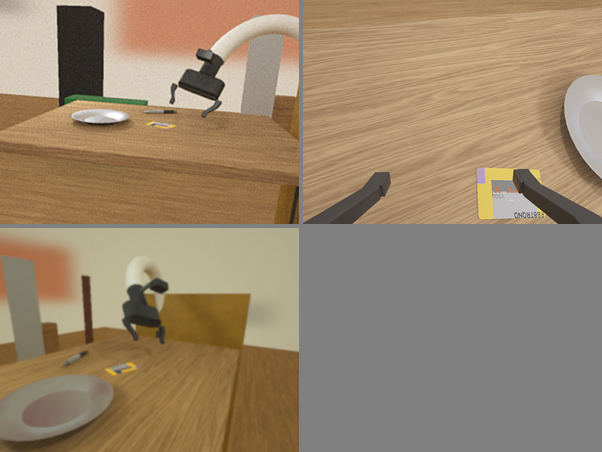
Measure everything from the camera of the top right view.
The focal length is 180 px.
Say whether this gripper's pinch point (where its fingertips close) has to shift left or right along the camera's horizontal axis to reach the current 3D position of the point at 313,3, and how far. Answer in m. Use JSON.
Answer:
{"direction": "left", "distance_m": 0.945}

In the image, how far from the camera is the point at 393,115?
0.219 metres

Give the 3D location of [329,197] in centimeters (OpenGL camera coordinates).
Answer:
(-11.7, -8.1, -17.4)

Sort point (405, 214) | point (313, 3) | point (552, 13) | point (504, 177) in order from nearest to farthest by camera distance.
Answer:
point (405, 214) < point (504, 177) < point (552, 13) < point (313, 3)

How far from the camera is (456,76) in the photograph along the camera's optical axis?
262 mm

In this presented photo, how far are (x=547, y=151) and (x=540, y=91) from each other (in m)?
0.095

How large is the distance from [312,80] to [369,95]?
0.064 m

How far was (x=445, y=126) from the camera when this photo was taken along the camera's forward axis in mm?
229

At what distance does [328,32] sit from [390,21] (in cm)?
127.5

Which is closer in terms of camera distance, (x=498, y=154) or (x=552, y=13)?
(x=498, y=154)

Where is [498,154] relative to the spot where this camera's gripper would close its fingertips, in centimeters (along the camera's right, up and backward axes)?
(5.9, -0.3, -8.9)

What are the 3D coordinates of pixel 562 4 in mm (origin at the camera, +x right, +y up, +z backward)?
(1193, 1168, -1993)

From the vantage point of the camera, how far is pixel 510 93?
274mm

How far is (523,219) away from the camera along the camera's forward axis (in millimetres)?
210

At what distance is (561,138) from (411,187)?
0.218 meters

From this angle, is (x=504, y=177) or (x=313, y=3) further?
(x=313, y=3)

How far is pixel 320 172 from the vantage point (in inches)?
7.07

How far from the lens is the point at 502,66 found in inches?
11.41

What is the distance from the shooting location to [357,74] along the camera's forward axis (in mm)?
227

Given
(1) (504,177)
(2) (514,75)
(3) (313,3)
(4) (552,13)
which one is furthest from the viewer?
(3) (313,3)

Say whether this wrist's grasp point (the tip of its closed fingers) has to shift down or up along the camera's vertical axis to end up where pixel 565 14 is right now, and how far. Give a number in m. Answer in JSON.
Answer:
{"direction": "up", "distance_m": 0.259}

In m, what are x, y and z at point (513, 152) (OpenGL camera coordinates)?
(0.079, -0.053, -0.238)

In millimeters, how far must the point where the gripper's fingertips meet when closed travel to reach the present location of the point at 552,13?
404

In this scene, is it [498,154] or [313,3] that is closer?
[498,154]

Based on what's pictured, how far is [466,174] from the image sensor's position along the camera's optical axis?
21.3 cm

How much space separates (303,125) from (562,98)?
1.155 ft

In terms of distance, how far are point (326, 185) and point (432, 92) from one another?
15.2 cm
